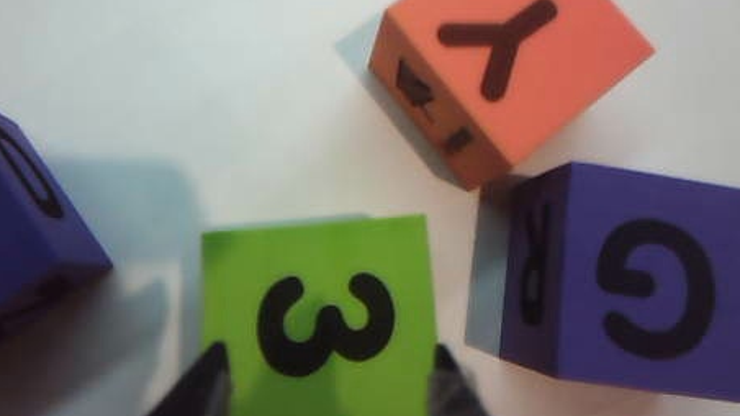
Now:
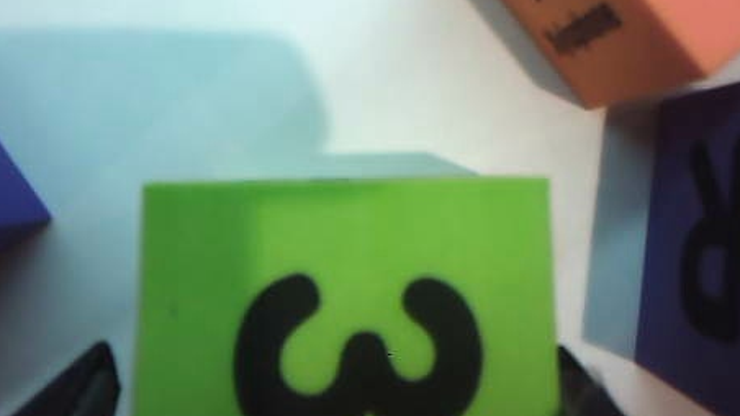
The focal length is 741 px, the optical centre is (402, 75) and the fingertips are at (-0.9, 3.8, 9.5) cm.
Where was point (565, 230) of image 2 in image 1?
[454, 268]
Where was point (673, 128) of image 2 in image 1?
[518, 205]
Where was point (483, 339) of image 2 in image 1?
[394, 305]
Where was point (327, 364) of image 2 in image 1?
[309, 324]
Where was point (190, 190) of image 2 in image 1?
[228, 234]
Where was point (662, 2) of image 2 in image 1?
[488, 127]
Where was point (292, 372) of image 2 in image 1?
[290, 330]
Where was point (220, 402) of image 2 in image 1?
[250, 350]
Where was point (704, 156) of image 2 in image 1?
[531, 219]
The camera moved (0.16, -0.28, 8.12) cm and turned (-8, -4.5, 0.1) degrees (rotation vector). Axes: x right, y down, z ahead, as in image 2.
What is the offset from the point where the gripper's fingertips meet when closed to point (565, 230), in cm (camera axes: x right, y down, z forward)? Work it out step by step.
Same point in image 1: (454, 268)
Lens distortion: small
Corrected for the turn = (454, 268) rotated by (8, 4.5, -0.1) degrees = (511, 162)
Parallax in y = 162 − 230 = -68 px
Pixels from centre = 162 − 75 = 87 px
Depth = (focal length × move down − pixels from centre × move ahead) / parallax = (741 × (-0.28) − 87 × 8.12) / (-68) = (-207.48 − 706.44) / (-68) = -913.92 / (-68) = 13.4 cm
Right of the camera = (x − centre x) × depth / focal length = (565 − 402) × 13.4 / 741 = 2.9 cm
Down from the camera = (y − centre y) × depth / focal length = (230 − 75) × 13.4 / 741 = 2.8 cm
From the fingertips = (right, down, depth) − fingertips = (2.9, 2.8, 13.4) − (-0.9, 3.8, 9.5) = (3.8, -1.0, 3.9) cm
Between the fingers? no
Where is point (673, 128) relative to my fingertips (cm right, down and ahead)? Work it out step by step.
Same point in image 1: (518, 205)
Lens distortion: small
Corrected for the turn = (518, 205) rotated by (8, 4.5, -0.1) degrees = (577, 101)
Parallax in x = 577 − 673 = -96 px
Pixels from centre = 577 − 402 = 175 px
Depth = (focal length × move right − pixels from centre × move ahead) / parallax = (741 × 0.16 − 175 × 8.12) / (-96) = (118.56 − 1421) / (-96) = -1302.44 / (-96) = 13.6 cm
Right of the camera = (x − centre x) × depth / focal length = (673 − 402) × 13.6 / 741 = 5.0 cm
Down from the camera = (y − centre y) × depth / focal length = (128 − 75) × 13.6 / 741 = 1.0 cm
From the fingertips = (right, down, depth) − fingertips = (5.0, 1.0, 13.6) − (-0.9, 3.8, 9.5) = (5.9, -2.8, 4.1) cm
Between the fingers? no
